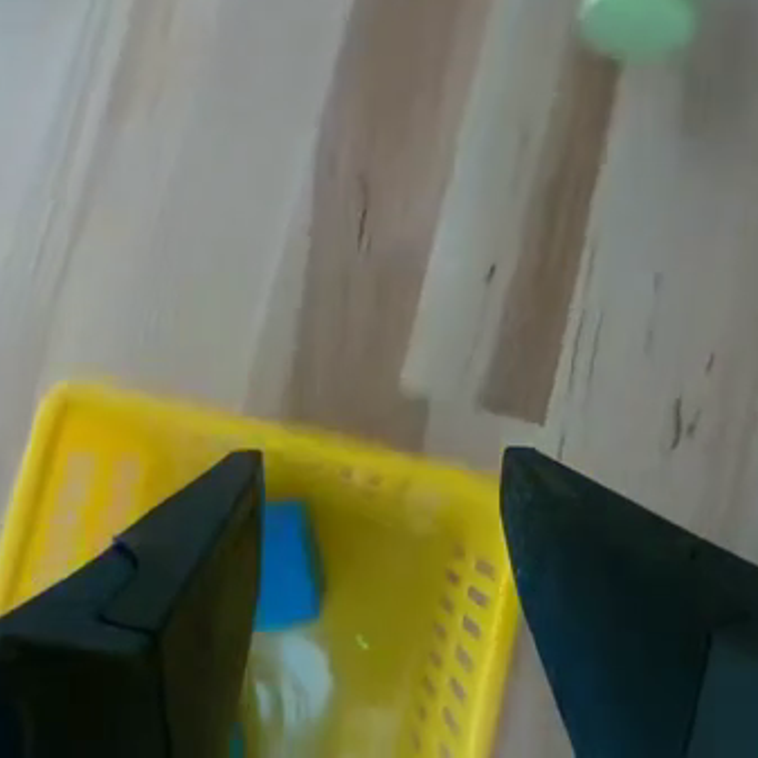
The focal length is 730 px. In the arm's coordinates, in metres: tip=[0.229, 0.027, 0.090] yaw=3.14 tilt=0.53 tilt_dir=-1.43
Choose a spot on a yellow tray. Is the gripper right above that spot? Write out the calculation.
Yellow tray: at (376, 682)
Where the gripper would land: (390, 487)
Offset right in the picture ≈ -0.005 m
Offset up in the picture ≈ -0.055 m
Picture right, in the arm's axes = (cos(yaw), sin(yaw)) = (cos(3.14), sin(3.14)) = (-1.000, 0.002)
Picture up, in the arm's axes = (-sin(yaw), cos(yaw)) = (-0.002, -1.000)
Move = offset right · picture right + offset up · picture up = -0.005 · (-1.000, 0.002) + (-0.055) · (-0.002, -1.000) = (0.005, 0.055) m
Target = tip + move = (0.229, 0.027) + (0.005, 0.055) = (0.234, 0.082) m
Distance to move = √(0.005² + 0.055²) = 0.055 m
Lined up (within 0.02 m)? 0.055 ≥ 0.02, so no
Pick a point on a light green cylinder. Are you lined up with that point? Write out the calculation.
Light green cylinder: at (617, 28)
Where the gripper would land: (390, 487)
Offset right in the picture ≈ 0.068 m
Offset up in the picture ≈ 0.129 m
Picture right, in the arm's axes = (cos(yaw), sin(yaw)) = (cos(3.14), sin(3.14)) = (-1.000, 0.002)
Picture up, in the arm's axes = (-sin(yaw), cos(yaw)) = (-0.002, -1.000)
Move = offset right · picture right + offset up · picture up = 0.068 · (-1.000, 0.002) + 0.129 · (-0.002, -1.000) = (-0.068, -0.129) m
Target = tip + move = (0.229, 0.027) + (-0.068, -0.129) = (0.161, -0.102) m
Distance to move = √((-0.068)² + (-0.129)²) = 0.146 m
Lined up (within 0.02 m)? 0.146 ≥ 0.02, so no
